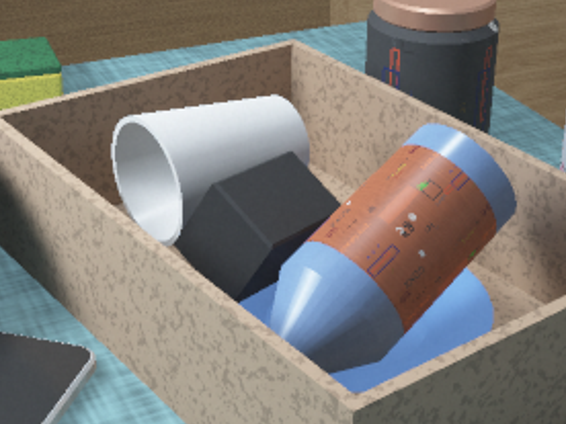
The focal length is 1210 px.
Who is nearer to the camera, the cup @ (197, 156) or the jar @ (435, 41)? Answer in JSON.

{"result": "cup"}

What's farther from the viewpoint: the block @ (255, 224) or the surface at (456, 377)? Answer in JSON.

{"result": "block @ (255, 224)"}

Work out how far the surface at (308, 232) is from the camera's viewpoint. [cm] Answer in JSON.

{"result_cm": 57}

Hey, which is nearer the camera, the surface at (333, 328) or the surface at (66, 224)? Answer in JSON.

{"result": "surface at (333, 328)"}

Estimate how far from the lens the surface at (359, 285) is. [cm] Answer in JSON.

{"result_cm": 50}

Report the depth value at the surface at (99, 246). [cm] Answer in JSON.

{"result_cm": 55}

